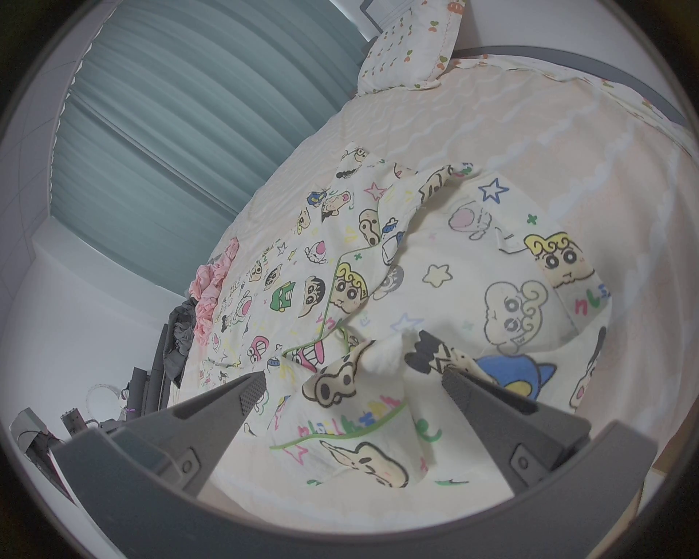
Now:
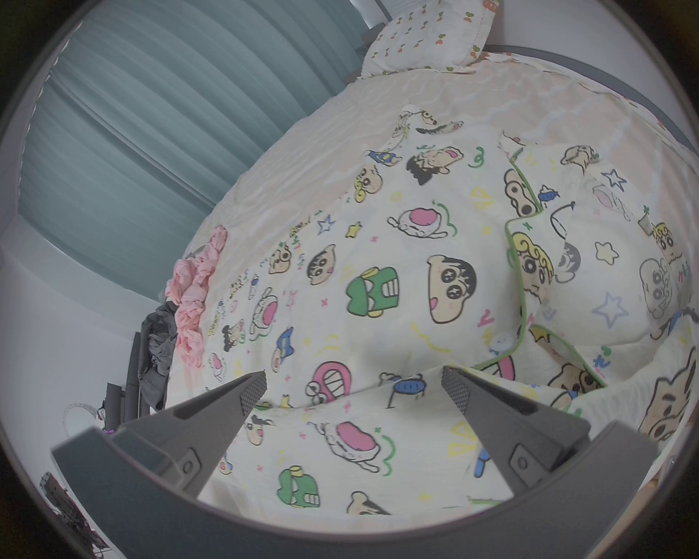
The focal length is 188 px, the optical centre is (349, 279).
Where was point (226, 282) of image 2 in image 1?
[230, 284]
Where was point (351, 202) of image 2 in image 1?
[295, 234]
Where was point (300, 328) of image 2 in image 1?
[253, 316]
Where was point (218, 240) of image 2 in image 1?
[231, 250]
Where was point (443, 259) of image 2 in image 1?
[313, 278]
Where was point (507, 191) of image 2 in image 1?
[360, 228]
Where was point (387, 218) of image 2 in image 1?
[305, 248]
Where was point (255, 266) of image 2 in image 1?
[244, 275]
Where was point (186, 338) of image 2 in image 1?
[202, 325]
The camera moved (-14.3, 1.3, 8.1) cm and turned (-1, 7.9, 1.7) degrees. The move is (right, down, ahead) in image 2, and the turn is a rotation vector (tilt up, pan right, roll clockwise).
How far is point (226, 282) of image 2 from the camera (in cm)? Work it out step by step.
In image 1: (230, 284)
Lens distortion: too large to triangulate
Depth by eye ~ 36.2 cm
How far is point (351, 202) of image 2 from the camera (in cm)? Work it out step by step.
In image 1: (295, 234)
Lens distortion: small
Without the rotation = (295, 234) rotated by (1, -7.9, -1.7) degrees = (264, 230)
Disparity in x = 264 - 351 = -87 px
Pixels from centre = 264 - 349 = -85 px
Depth = (focal length * move right - pixels from centre * move ahead) / disparity = (188 * (-14.3) - (-85) * 8.1) / (-87) = (-2688.4 - (-688.5)) / (-87) = -1999.9 / (-87) = 23.0 cm
